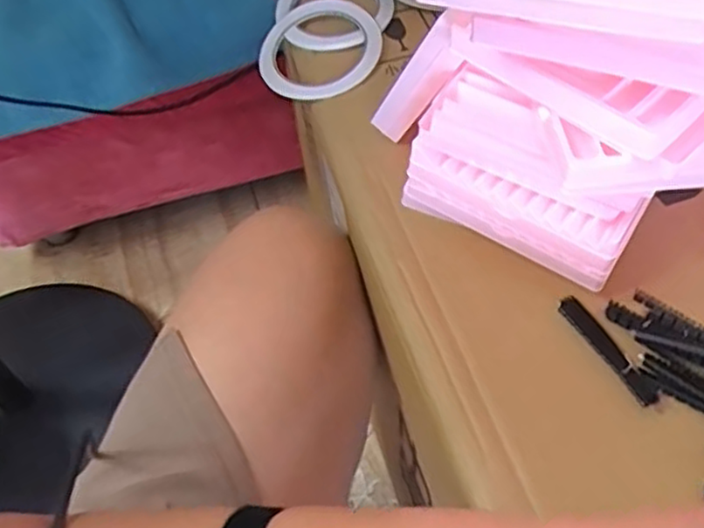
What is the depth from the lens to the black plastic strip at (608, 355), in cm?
41.6
